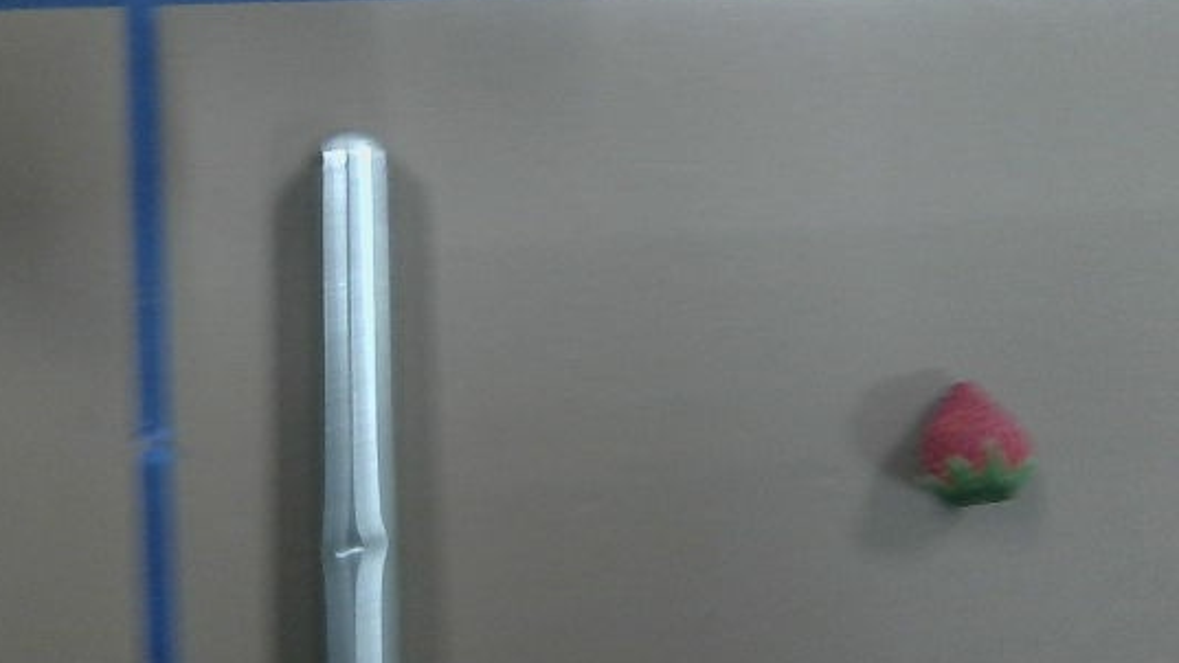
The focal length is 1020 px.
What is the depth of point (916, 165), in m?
0.326
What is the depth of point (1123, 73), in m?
0.333
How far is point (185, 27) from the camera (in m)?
0.305
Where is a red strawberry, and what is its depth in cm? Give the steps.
Location: (975, 448)
Edge pixels: (935, 491), (1006, 413)
Apparent span = √((1006 − 935)² + (491 − 413)²) = 105 px
Real span ≈ 3.2 cm
Distance = focal length × real span / apparent span = 1020 × 3.2 / 105 = 31.1 cm
